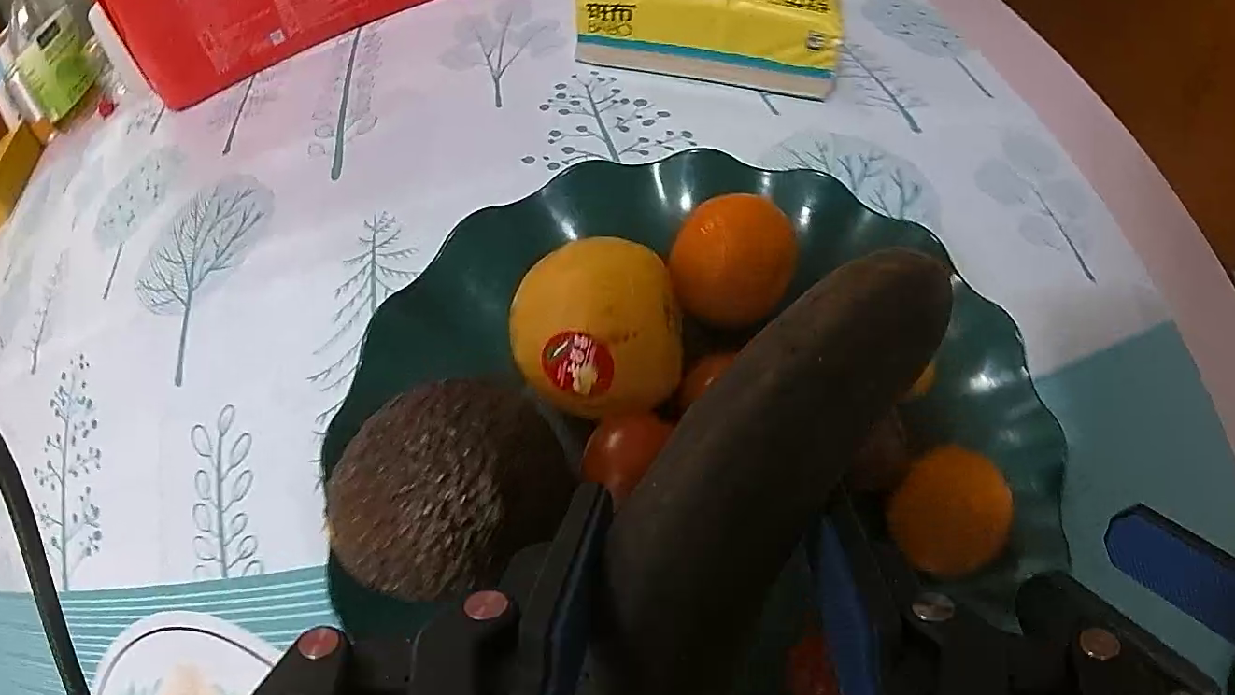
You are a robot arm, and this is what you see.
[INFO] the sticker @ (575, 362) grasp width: 2.0 cm
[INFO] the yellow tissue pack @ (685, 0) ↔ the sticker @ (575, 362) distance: 19.1 cm
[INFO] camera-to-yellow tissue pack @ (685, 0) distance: 23.4 cm
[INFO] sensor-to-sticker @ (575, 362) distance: 14.8 cm
